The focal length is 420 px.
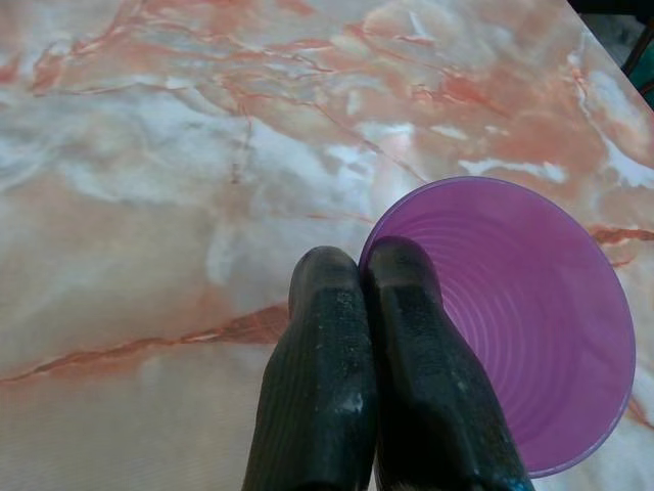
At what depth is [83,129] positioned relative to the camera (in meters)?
0.205

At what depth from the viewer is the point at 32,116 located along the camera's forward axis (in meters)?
0.203

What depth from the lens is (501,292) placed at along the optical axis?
136 mm

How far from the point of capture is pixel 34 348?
0.156 m

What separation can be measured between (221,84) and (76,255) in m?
0.124

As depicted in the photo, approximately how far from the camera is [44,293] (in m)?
0.166

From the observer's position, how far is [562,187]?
257 millimetres

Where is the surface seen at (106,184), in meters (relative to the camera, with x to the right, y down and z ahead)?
(-0.103, -0.030, 0.194)

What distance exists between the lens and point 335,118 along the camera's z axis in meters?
0.244

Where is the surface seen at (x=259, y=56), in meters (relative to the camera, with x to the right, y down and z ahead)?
(-0.042, -0.119, 0.255)

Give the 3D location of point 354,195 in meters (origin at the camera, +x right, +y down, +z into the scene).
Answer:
(0.014, -0.028, 0.220)

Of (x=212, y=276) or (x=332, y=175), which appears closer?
(x=212, y=276)

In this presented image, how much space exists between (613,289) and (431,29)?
26.8 cm

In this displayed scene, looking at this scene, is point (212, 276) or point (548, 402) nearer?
point (548, 402)

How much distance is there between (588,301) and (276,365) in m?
0.094

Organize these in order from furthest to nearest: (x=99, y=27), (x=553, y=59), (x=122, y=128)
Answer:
(x=553, y=59) → (x=99, y=27) → (x=122, y=128)

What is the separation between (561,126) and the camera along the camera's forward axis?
11.28 inches

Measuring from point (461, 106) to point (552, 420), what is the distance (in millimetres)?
216

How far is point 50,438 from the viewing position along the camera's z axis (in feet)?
0.473

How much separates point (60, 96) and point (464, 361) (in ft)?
0.778

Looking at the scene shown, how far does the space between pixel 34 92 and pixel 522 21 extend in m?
0.356

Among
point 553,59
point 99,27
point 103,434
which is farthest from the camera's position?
point 553,59

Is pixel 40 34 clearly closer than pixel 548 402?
No
